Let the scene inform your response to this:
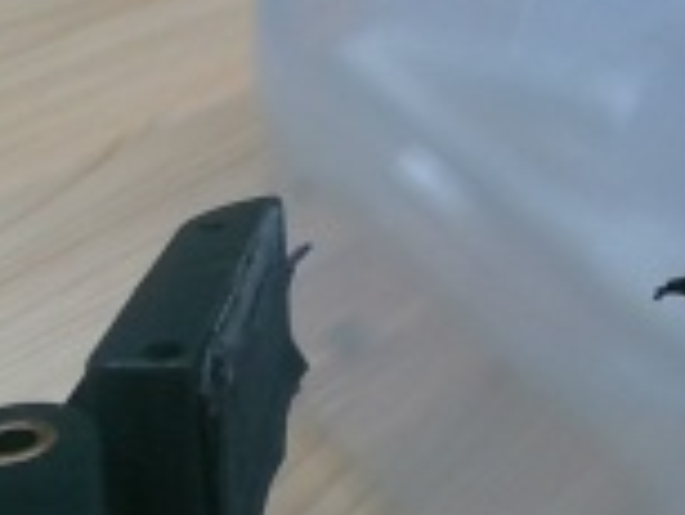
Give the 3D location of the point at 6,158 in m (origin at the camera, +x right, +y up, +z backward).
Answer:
(-0.107, 0.031, -0.323)

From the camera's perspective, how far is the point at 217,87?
1.206 feet

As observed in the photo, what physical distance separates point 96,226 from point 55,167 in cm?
2.8

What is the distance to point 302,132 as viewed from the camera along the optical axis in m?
0.349

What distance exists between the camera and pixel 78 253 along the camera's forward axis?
0.304 meters

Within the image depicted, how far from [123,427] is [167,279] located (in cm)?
1.9

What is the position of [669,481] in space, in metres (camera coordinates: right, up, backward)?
(0.101, -0.069, -0.289)

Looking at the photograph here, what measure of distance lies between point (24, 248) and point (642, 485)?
199mm

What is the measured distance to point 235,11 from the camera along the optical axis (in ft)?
1.324

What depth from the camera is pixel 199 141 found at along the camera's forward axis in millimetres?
347

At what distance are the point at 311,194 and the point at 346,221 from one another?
0.054 feet

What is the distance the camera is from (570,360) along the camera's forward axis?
0.994 feet

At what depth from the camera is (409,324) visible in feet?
1.015

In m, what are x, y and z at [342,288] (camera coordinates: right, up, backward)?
(0.001, -0.010, -0.314)

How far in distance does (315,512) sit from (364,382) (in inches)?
1.81

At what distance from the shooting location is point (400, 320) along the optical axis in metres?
0.310

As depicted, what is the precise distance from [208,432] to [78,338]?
0.213 m

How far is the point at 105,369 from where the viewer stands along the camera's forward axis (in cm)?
8.0
